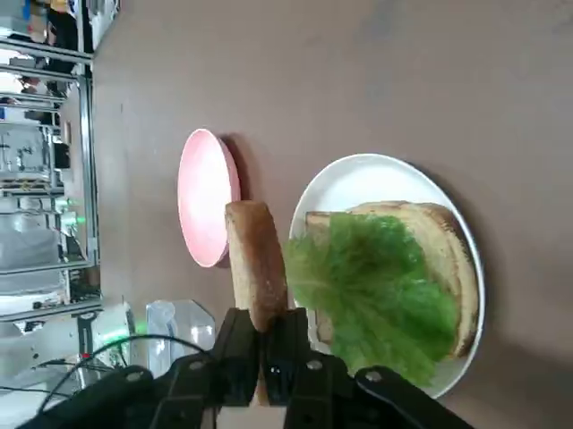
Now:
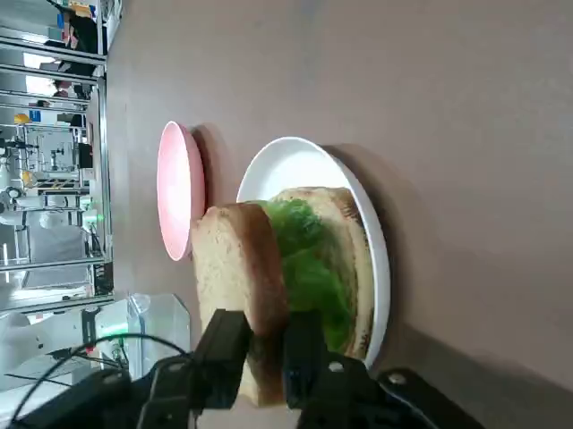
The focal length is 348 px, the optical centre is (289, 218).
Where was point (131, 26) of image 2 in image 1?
[130, 27]
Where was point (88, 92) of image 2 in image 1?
[63, 90]
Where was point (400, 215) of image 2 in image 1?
[495, 229]
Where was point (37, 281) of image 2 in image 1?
[4, 287]
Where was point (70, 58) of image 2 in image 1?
[52, 56]
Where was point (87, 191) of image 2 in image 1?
[60, 192]
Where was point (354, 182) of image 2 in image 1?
[449, 199]
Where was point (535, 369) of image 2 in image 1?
out of view
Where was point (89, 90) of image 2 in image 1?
[64, 88]
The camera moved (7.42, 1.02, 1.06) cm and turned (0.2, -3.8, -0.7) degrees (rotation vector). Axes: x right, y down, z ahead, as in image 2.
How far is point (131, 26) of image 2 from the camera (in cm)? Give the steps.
Same point in image 1: (130, 27)
Lens distortion: small
Without the rotation = (130, 27) rotated by (-0.2, 3.8, 0.7) degrees = (160, 32)
Parallax in x = 160 - 131 = 29 px
Pixels from centre = 160 - 289 = -129 px
Depth = (focal length · move right - pixels from centre · move ahead) / parallax = (348 · 7.42 - (-129) · 1.06) / 29 = (2582.16 - (-136.74)) / 29 = 2718.9 / 29 = 93.8 cm
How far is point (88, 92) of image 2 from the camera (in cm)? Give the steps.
Same point in image 1: (63, 90)
Lens distortion: small
Without the rotation = (63, 90) rotated by (-0.2, 3.8, 0.7) degrees = (96, 94)
Parallax in x = 96 - 88 = 8 px, too small to triangulate
Depth ≈ 355.3 cm
